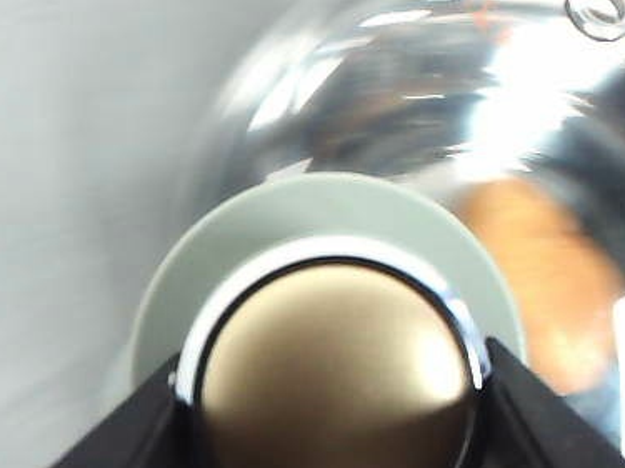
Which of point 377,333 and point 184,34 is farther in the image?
point 184,34

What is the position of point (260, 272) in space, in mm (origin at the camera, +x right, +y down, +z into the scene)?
(-7, 5, 109)

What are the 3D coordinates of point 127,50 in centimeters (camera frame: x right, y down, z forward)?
(-10.6, -10.5, 43.4)

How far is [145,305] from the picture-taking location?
0.422ft

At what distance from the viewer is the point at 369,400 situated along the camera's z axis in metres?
0.106

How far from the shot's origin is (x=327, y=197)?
0.123 metres

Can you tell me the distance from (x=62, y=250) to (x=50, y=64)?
109mm

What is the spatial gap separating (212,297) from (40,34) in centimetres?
38.1

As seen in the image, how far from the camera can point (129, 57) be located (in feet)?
1.422

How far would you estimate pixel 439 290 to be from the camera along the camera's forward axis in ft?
0.355

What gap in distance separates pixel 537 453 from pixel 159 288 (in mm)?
66

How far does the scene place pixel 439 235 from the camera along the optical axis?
12.7 cm

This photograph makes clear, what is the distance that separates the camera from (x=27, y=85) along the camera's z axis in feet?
1.422

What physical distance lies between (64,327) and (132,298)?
37mm

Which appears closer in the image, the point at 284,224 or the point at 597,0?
the point at 284,224

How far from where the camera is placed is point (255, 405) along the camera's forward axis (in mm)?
106

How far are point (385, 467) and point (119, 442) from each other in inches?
1.38

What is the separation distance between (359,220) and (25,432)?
1.082 ft

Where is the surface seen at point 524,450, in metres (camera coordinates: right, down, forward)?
(0.025, 0.026, 0.092)

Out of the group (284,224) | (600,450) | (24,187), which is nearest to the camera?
(600,450)

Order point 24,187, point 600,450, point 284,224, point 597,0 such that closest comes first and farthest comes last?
point 600,450 < point 284,224 < point 597,0 < point 24,187

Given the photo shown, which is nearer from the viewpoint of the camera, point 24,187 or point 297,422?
point 297,422

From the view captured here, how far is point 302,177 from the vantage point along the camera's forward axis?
0.127 meters
